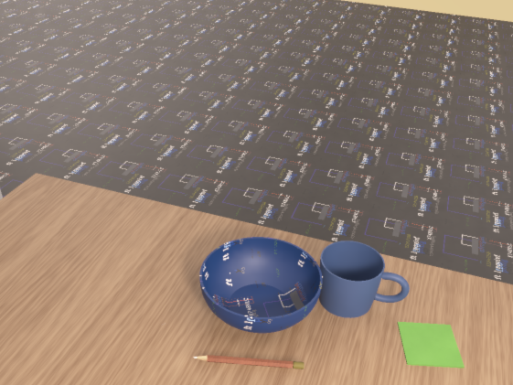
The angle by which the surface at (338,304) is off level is 85°.
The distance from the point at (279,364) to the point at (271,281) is 0.143 m.
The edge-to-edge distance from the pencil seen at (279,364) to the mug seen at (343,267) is 0.098 m.
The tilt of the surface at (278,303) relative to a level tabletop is 0°.
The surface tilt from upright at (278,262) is 33°.
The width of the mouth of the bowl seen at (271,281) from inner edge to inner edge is 0.152 m.
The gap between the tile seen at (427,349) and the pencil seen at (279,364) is 0.128 m.
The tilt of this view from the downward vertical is 57°.
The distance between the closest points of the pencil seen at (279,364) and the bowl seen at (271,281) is 0.030 m.
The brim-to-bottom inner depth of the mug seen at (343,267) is 0.068 m.
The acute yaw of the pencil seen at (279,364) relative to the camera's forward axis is 88°.
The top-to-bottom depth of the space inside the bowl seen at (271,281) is 0.055 m.
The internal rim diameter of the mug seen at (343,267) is 0.081 m.
